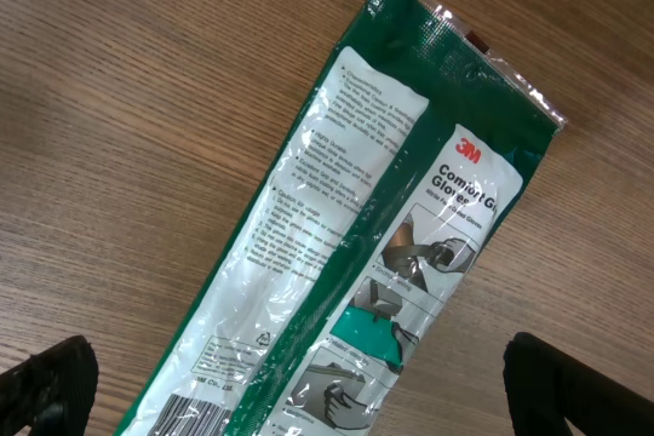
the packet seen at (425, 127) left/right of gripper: right
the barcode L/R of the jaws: left
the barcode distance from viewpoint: 8.1 inches
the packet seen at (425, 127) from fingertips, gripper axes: right: 2.5 inches, up: 1.0 inches, forward: 5.2 inches
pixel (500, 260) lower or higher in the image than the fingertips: higher
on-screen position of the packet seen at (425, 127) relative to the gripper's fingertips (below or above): above
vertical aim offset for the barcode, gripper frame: down: 4.4 inches
